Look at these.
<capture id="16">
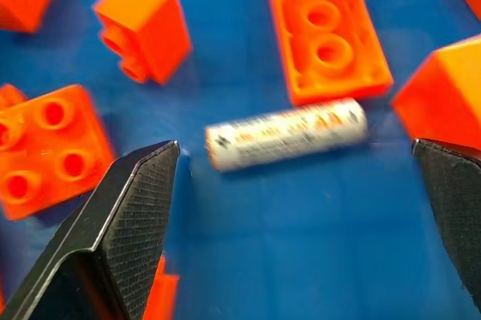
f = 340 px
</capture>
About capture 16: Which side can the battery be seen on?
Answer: right
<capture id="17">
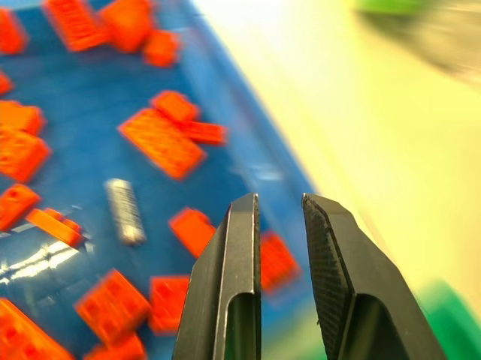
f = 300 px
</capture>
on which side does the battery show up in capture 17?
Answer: left
